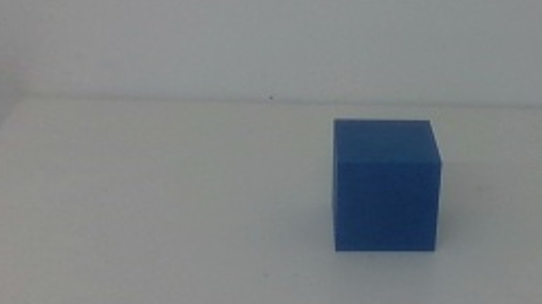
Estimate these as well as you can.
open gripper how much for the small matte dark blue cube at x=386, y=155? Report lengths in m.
0.052
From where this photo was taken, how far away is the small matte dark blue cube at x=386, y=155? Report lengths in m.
0.474
